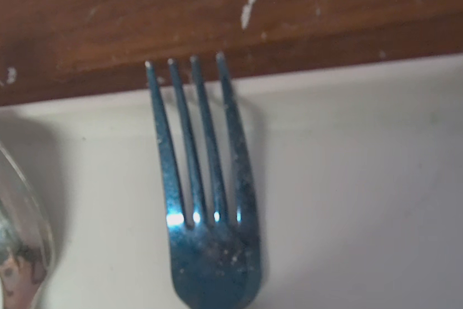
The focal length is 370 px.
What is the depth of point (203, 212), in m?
0.09
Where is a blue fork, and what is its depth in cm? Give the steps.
Location: (215, 258)
Edge pixels: (166, 223), (256, 211)
Size in the image = √((256 - 166)² + (223 - 211)²) = 91 px
Real size ≈ 2.2 cm
Depth = focal length × real size / size in the image = 370 × 2.2 / 91 = 8.9 cm
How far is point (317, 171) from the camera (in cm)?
8.7
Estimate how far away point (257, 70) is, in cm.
9.2
